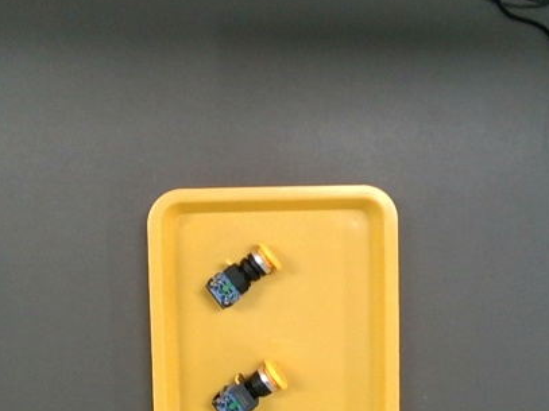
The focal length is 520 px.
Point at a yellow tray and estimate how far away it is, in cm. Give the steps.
Pixel: (321, 317)
Edge pixels: (152, 342), (398, 338)
Span in the image = sqrt((398 - 152)^2 + (342 - 338)^2) = 246 px
Real span ≈ 26.5 cm
Distance from the camera = focal length * real span / span in the image = 520 * 26.5 / 246 = 56.0 cm
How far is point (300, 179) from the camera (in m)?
0.580
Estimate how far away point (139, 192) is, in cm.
58.3
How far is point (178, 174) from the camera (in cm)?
58.2
